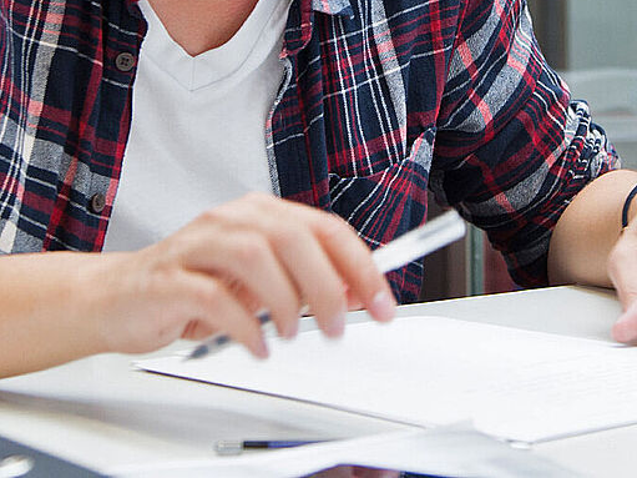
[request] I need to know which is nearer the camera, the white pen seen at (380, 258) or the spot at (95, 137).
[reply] Looks like the white pen seen at (380, 258).
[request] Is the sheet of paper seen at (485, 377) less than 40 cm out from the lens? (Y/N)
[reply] N
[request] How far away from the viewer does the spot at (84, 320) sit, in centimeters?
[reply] Estimated at 77.8 cm.
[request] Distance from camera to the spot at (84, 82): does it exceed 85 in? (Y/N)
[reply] N
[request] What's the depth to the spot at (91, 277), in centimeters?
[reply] Estimated at 78.0 cm.
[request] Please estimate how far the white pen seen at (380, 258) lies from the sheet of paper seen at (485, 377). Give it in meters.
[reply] It comes to 0.152 m.
